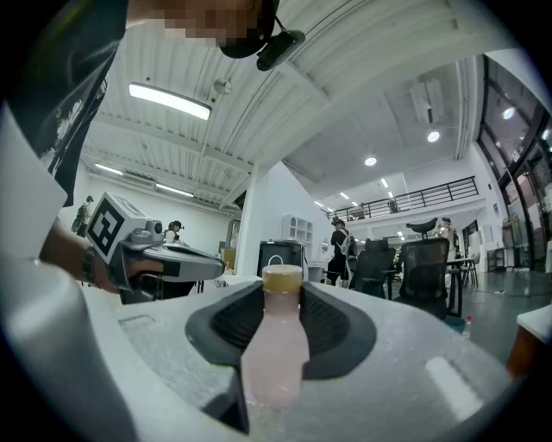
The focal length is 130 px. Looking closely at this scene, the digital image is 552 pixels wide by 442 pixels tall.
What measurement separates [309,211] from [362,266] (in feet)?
9.478

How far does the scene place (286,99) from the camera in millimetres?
1273

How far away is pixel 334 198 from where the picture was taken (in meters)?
8.376

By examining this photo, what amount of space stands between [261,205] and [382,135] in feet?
18.029

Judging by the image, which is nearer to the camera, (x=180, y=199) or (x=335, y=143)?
(x=180, y=199)

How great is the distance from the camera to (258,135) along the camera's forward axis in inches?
74.34

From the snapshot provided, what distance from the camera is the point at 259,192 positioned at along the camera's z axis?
2156mm

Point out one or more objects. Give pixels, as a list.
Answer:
- pink bottle [279,345]

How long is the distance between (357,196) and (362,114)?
5101mm

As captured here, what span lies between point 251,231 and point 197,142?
6.427 ft

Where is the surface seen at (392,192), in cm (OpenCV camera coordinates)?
(640.6, -152.2, 590.6)

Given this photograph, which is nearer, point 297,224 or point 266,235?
point 266,235

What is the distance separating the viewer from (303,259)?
6.187 feet

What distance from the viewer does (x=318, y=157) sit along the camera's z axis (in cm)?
577.0

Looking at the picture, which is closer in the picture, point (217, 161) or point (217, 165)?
point (217, 161)

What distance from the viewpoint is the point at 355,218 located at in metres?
6.100

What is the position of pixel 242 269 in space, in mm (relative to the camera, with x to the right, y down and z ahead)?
(-511, 736, 1796)

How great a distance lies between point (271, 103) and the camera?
1.336 meters
